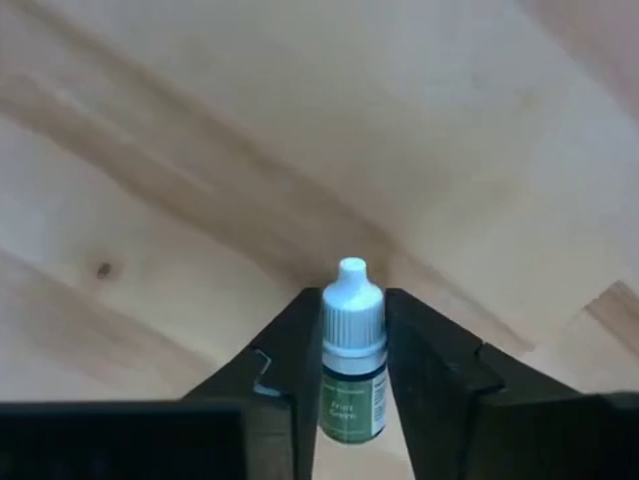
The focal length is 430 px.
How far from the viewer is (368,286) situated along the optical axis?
100 millimetres

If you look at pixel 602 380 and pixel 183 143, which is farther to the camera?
pixel 602 380

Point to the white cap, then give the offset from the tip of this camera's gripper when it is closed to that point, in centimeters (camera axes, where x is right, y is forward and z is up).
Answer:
[350, 300], offset (-0.4, -1.1, 0.5)

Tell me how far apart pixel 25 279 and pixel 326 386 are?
7.9cm

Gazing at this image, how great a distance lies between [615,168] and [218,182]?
9.3cm

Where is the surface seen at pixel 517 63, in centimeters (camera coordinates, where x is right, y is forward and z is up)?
(4.1, 9.0, 3.7)

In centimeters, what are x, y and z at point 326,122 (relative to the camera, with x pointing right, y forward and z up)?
(0.2, 9.4, 2.5)

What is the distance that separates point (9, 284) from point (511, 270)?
12.8 cm

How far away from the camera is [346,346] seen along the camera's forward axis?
9.9cm

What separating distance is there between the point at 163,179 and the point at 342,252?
0.05 m

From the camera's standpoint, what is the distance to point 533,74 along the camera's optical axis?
0.09m

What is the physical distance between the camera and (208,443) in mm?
36

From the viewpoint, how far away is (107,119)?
0.09 metres

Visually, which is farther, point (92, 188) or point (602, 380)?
point (602, 380)

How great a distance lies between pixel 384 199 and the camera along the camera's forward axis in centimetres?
10.3

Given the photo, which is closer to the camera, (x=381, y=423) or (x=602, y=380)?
(x=381, y=423)

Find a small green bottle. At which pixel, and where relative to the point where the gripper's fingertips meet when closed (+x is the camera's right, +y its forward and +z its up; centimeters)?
[350, 387], offset (-0.3, -0.8, -1.6)

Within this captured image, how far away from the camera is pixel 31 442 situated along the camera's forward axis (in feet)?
0.12

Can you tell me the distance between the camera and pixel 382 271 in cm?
11.2
